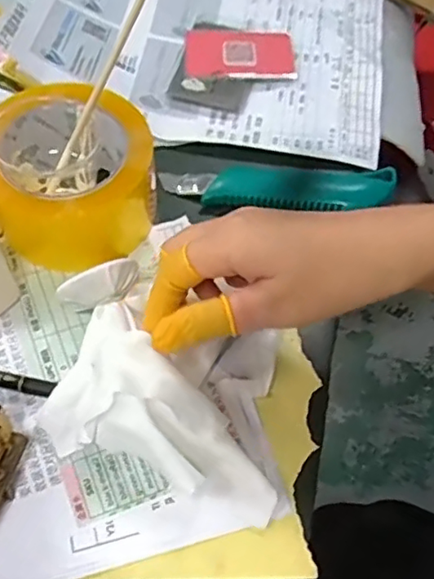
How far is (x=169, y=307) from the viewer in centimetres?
31.8

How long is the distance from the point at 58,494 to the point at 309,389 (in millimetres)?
159

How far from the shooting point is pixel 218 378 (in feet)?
1.156

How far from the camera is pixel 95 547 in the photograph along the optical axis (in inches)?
11.61

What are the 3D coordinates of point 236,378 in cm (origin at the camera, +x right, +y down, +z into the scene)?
(1.2, 5.6, 35.3)

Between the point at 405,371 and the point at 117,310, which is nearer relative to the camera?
the point at 117,310

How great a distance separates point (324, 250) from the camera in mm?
282

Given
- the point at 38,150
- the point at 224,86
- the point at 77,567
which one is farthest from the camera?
the point at 224,86

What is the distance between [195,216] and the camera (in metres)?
0.422

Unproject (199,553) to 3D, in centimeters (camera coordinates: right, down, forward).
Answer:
(-0.9, 14.0, 29.6)

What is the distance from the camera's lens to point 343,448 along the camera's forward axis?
1104mm

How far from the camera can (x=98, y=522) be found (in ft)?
0.993

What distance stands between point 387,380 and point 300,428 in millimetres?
894

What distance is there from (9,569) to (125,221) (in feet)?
0.747

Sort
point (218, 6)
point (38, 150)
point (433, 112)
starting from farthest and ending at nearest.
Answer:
point (433, 112) → point (218, 6) → point (38, 150)

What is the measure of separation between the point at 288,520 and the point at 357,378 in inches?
35.75

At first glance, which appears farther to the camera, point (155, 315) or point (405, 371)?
point (405, 371)

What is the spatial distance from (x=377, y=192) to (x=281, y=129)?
94 mm

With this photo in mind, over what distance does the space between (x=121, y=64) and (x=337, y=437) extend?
0.835 meters

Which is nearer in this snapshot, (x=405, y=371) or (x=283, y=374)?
(x=283, y=374)

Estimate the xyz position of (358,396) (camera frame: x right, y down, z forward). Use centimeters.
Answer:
(28.2, 21.9, 116.4)

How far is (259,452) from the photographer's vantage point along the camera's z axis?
1.077ft

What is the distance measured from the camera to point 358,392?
3.832 ft
